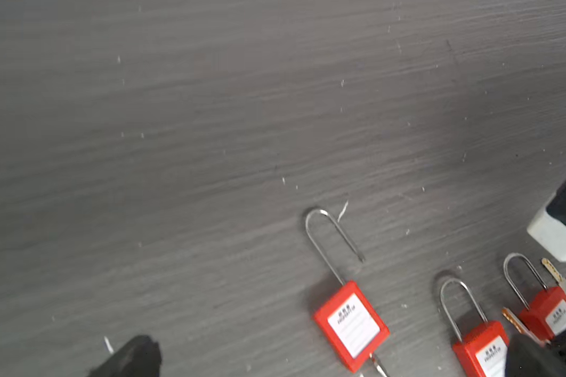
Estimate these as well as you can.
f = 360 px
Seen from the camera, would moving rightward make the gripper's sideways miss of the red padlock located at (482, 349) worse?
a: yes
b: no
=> b
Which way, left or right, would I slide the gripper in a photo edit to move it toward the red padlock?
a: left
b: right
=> b
